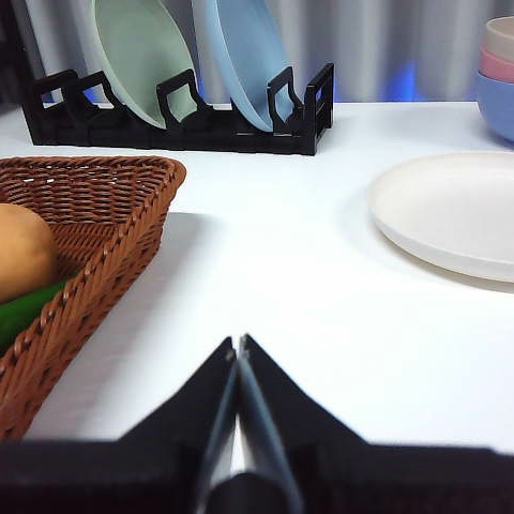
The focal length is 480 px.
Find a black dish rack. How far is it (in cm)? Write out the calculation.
Location: (76, 122)
Endpoints: (25, 116), (332, 108)
Apparent size = √((332 − 25)² + (116 − 108)²) = 307 px
Physical size ≈ 41.5 cm
Distance = focal length × physical size / apparent size = 480 × 41.5 / 307 = 64.9 cm
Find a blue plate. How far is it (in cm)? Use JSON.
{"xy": [247, 48], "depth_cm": 60.6}
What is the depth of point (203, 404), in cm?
9.1
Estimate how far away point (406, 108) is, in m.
0.684
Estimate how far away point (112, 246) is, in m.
0.282
